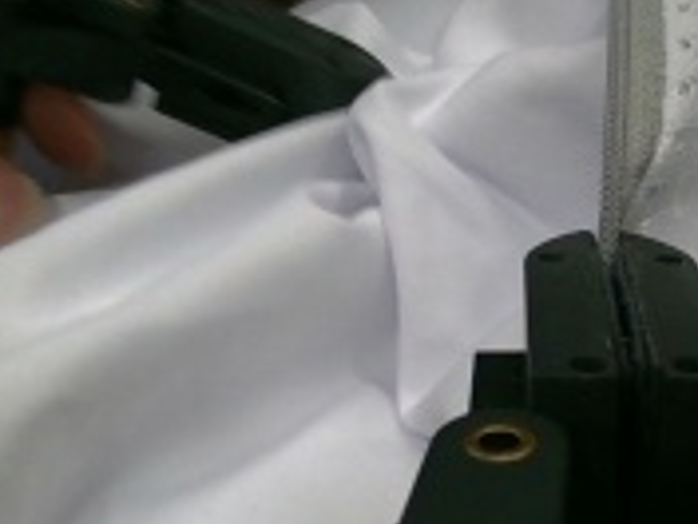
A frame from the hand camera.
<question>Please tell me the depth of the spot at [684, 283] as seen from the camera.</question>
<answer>8.9 centimeters</answer>
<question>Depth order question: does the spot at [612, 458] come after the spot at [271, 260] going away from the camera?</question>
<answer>no</answer>
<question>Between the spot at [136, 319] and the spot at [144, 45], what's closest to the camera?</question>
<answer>the spot at [136, 319]</answer>
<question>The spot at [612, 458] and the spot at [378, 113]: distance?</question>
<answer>9.0 centimeters</answer>
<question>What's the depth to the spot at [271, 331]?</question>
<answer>14.7 centimeters</answer>
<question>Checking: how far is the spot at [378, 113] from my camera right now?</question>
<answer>15.3 centimeters</answer>
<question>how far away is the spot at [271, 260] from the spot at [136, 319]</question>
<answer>2.2 centimeters</answer>
